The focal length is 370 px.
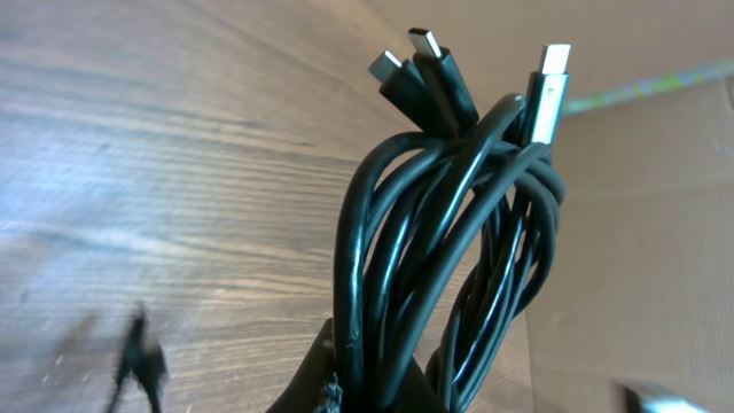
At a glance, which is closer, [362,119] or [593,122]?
[362,119]

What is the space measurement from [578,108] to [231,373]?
919mm

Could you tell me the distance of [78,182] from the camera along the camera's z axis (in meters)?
0.250

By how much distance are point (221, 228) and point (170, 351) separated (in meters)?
0.104

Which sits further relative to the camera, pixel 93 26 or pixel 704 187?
pixel 704 187

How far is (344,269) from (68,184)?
26.0 centimetres

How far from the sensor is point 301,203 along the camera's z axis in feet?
1.310

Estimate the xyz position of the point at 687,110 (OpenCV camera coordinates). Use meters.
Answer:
(0.653, -0.198, 0.755)

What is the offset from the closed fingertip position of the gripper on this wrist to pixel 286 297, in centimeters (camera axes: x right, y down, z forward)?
(-8.0, 5.6, 27.3)

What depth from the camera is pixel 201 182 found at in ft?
1.041

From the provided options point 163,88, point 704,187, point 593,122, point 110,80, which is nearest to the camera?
point 110,80

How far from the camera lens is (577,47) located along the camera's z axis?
0.660 meters

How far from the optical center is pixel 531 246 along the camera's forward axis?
0.391 ft

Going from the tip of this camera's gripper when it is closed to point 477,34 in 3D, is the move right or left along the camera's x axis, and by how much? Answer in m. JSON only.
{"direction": "right", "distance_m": 0.186}

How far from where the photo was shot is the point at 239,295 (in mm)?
329

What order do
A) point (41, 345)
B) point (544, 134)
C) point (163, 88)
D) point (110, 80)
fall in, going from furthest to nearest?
point (163, 88)
point (110, 80)
point (41, 345)
point (544, 134)

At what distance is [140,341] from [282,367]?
0.133 meters

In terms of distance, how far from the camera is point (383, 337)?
0.257 ft

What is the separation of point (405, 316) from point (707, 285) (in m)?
0.897

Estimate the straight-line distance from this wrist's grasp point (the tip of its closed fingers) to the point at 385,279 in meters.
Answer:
0.024

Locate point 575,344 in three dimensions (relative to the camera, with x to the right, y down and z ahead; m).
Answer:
(0.461, 0.307, 0.824)

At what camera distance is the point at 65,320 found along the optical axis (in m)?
0.235

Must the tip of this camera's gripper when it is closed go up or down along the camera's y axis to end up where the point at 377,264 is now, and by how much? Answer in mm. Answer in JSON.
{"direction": "up", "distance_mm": 21}

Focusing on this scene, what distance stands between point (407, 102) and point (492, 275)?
61mm

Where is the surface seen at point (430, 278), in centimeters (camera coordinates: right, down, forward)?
(1.3, 1.5, 7.9)

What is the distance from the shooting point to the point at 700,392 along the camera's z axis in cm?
68.7
